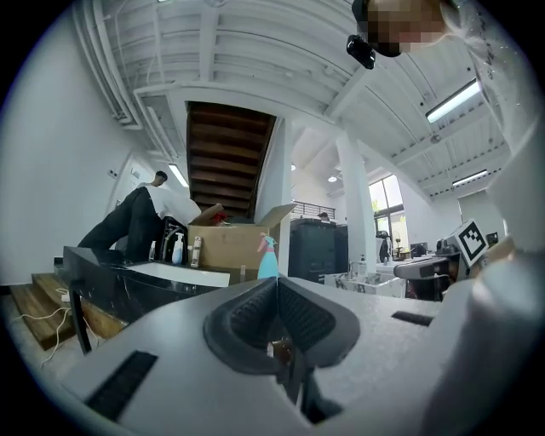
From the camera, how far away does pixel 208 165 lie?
193.4cm

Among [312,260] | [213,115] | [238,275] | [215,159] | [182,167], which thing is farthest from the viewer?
[182,167]

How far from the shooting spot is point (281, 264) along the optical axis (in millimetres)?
1059

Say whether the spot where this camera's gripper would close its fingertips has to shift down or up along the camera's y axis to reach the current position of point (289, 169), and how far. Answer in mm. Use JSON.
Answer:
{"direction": "up", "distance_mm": 545}

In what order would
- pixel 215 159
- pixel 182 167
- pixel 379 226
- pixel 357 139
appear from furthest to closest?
pixel 379 226, pixel 182 167, pixel 215 159, pixel 357 139

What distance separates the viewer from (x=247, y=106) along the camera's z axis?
1.325 m

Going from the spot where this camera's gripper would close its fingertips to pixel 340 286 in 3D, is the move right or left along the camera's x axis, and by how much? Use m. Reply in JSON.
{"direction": "right", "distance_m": 0.433}

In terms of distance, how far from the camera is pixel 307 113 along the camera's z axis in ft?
4.478

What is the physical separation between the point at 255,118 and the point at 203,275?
198.7cm

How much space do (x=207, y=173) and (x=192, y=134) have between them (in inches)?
28.28

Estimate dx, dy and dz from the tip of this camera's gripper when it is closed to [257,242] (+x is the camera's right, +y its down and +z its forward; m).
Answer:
(-0.115, 0.116, 0.695)

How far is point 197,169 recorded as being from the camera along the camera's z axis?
2.028 m

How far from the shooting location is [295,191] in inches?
179.44

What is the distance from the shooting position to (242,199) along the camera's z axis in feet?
8.420

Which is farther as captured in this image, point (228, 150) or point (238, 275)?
point (228, 150)

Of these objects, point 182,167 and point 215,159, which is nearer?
point 215,159

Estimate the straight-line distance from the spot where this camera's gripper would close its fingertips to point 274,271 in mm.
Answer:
385

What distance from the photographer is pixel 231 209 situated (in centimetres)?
271.0

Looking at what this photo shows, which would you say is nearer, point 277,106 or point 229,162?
point 277,106

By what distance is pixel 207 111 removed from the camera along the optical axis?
1399 mm

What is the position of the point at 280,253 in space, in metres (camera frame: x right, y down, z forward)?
(0.053, 0.324, 1.080)

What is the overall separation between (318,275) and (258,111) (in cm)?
226.8

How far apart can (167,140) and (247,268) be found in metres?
2.589

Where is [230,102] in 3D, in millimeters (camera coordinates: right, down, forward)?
(-548, -1412, 1249)

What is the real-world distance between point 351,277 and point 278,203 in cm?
95.5

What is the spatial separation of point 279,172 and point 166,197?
111.1 cm

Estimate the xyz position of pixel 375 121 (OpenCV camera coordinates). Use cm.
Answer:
(158.5, -149.0, 143.8)
